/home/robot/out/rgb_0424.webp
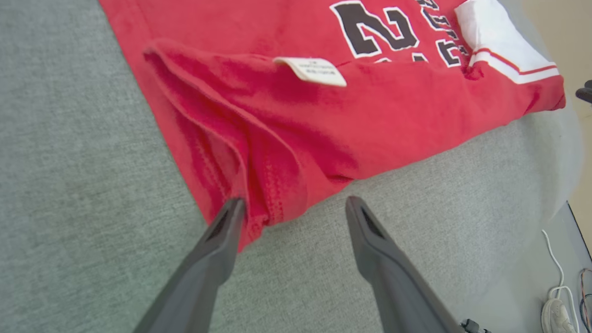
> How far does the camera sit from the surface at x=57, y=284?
Roughly 8.6 cm.
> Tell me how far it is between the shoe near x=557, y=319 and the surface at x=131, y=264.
Just about 118.1 cm.
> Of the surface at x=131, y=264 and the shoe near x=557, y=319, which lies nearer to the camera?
That's the surface at x=131, y=264.
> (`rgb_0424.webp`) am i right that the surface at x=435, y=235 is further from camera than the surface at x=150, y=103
yep
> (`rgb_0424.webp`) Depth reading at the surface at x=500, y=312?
Looks like 72.2 cm.
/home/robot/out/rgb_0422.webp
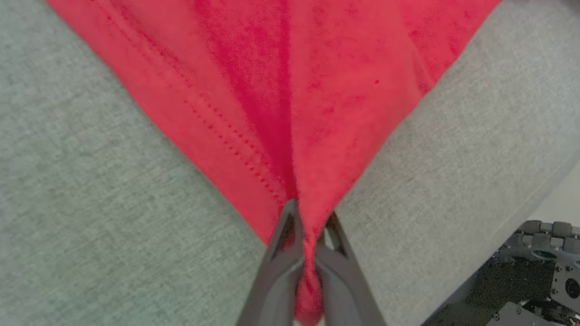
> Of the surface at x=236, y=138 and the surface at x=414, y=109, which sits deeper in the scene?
The surface at x=414, y=109, it's more distant.
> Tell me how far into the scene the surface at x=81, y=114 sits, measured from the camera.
About 9.5 cm.
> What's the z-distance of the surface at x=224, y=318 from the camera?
Maybe 10.3 cm.
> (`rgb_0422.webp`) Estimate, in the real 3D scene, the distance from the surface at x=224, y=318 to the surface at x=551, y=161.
It's about 16.7 cm.
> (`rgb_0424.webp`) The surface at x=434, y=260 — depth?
16.8 cm.
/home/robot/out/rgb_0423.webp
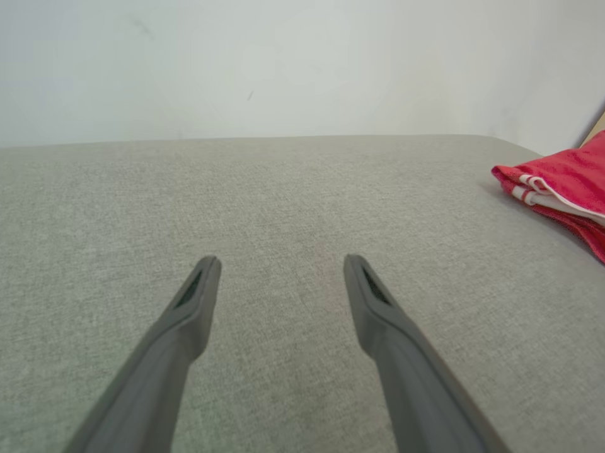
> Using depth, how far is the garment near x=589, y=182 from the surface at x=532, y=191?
That's roughly 4.9 cm.
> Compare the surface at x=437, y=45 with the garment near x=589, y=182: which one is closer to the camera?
Looks like the garment near x=589, y=182.
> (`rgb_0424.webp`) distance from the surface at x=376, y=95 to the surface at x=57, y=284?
About 17.4 cm.
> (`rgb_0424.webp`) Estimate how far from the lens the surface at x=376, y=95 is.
15.6 cm or so.
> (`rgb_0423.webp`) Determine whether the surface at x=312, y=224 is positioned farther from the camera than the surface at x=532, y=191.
nope
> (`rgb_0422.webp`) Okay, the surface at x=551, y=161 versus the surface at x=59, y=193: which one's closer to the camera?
The surface at x=59, y=193, I think.
